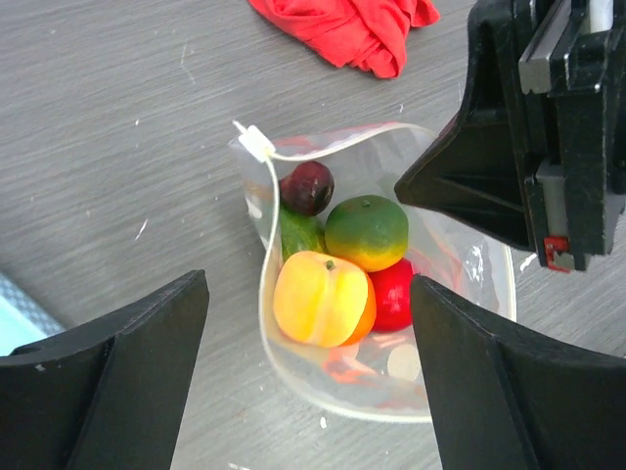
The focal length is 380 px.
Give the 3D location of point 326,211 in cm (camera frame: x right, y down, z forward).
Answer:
(1.4, -2.7, 40.5)

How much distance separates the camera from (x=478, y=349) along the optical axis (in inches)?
3.43

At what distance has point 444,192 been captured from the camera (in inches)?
7.31

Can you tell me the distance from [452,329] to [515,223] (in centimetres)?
8.7

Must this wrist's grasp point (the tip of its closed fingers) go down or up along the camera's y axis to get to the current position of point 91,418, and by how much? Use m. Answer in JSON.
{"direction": "down", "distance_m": 0.017}

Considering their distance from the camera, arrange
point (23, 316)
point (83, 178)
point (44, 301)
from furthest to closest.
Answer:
point (83, 178)
point (44, 301)
point (23, 316)

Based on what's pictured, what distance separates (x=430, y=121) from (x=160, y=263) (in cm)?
37.0

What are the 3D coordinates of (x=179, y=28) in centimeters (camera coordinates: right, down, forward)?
(-16.2, -25.1, 46.0)

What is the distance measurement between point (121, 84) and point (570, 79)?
0.460 metres

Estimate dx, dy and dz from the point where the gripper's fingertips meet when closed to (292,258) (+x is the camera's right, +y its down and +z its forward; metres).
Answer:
(-0.011, -0.003, 0.111)

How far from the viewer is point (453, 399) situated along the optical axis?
0.339 feet

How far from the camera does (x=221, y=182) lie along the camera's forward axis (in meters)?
0.424

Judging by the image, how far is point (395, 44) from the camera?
45.7cm

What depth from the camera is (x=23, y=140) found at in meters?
0.396

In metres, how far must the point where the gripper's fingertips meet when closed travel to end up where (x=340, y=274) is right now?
0.105

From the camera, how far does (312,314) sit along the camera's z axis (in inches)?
9.67

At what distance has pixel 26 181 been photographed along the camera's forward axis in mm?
387

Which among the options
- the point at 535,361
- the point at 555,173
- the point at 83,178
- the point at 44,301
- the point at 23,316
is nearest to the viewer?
the point at 535,361

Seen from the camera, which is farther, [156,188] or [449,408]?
[156,188]

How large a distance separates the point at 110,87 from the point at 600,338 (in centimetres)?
64.9

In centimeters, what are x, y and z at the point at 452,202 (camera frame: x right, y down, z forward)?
(6.9, -1.7, 18.9)

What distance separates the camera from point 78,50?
0.430m

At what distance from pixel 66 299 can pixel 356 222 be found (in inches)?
11.37

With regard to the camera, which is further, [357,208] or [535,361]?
[357,208]

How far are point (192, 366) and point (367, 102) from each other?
1.398ft

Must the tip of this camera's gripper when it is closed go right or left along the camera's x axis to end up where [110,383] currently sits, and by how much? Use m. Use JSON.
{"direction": "left", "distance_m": 0.039}

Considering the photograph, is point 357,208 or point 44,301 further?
point 44,301
